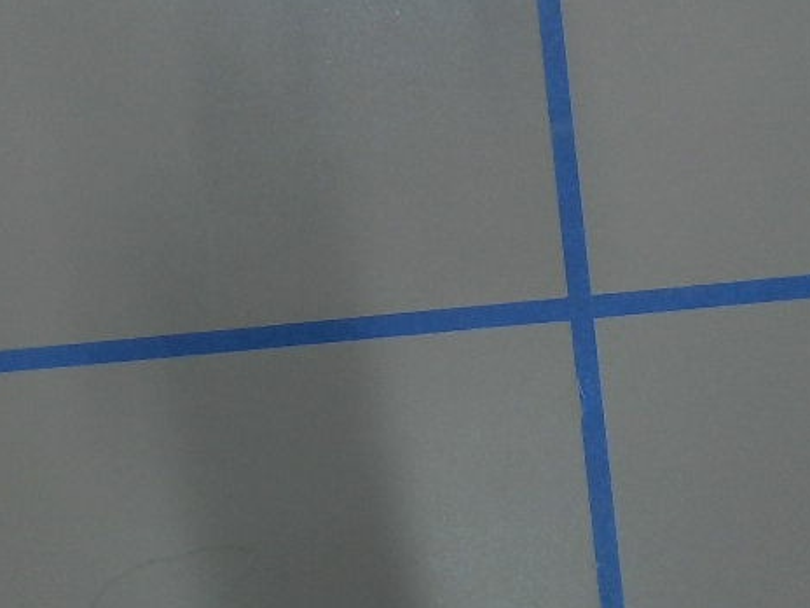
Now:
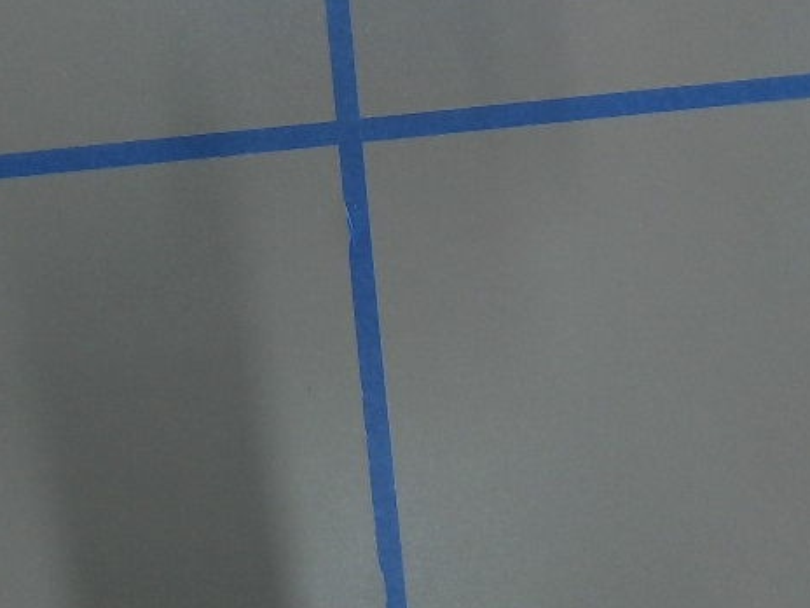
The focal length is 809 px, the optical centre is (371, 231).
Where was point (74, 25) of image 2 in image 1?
[317, 205]
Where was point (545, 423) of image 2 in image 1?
[779, 600]
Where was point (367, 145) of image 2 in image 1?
[598, 322]
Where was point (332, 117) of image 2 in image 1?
[565, 294]
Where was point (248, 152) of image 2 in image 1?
[483, 328]
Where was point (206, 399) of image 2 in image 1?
[443, 566]
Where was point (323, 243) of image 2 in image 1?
[557, 417]
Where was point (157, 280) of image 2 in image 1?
[396, 450]
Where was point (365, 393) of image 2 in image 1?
[598, 565]
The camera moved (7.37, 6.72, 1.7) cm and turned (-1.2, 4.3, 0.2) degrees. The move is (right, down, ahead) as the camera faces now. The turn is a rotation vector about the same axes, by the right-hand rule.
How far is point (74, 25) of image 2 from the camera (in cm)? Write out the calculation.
Same point in image 1: (317, 205)
Lens distortion: small
Without the rotation = (317, 205) rotated by (1.2, -4.3, -0.2) degrees = (255, 188)
Parallax in x = 255 − 74 = 181 px
Pixels from centre = 255 − 371 = -116 px
Depth = (focal length × move right − pixels from centre × move ahead) / parallax = (809 × 7.37 − (-116) × 1.7) / 181 = (5962.33 − (-197.2)) / 181 = 6159.53 / 181 = 34.0 cm
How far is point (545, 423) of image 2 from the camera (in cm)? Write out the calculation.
Same point in image 1: (779, 600)
Lens distortion: small
Without the rotation = (779, 600) rotated by (1.2, -4.3, -0.2) degrees = (703, 566)
Parallax in x = 703 − 545 = 158 px
Pixels from centre = 703 − 371 = 332 px
Depth = (focal length × move right − pixels from centre × move ahead) / parallax = (809 × 7.37 − 332 × 1.7) / 158 = (5962.33 − 564.4) / 158 = 5397.93 / 158 = 34.2 cm
